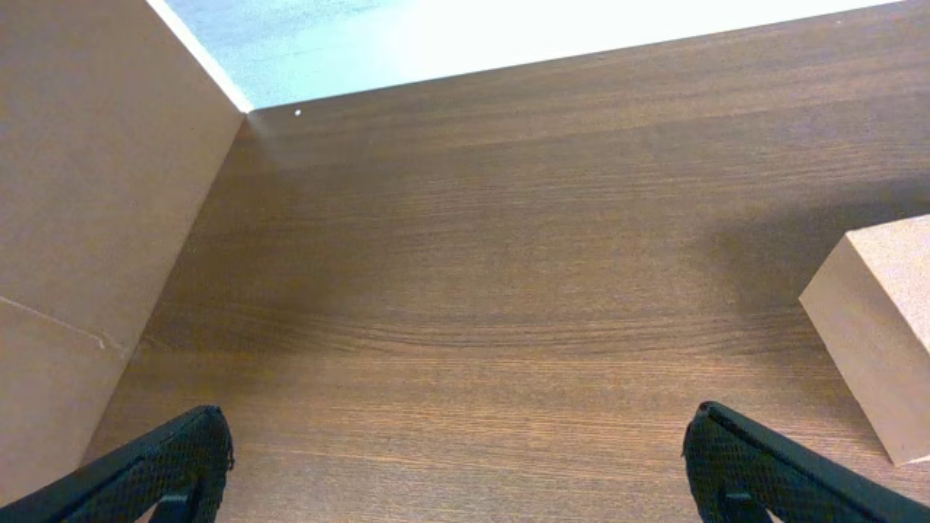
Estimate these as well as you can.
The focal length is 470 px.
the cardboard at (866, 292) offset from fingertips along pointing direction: 19.1 centimetres
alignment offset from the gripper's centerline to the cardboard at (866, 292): 25.7 centimetres to the right; 7.7 centimetres down
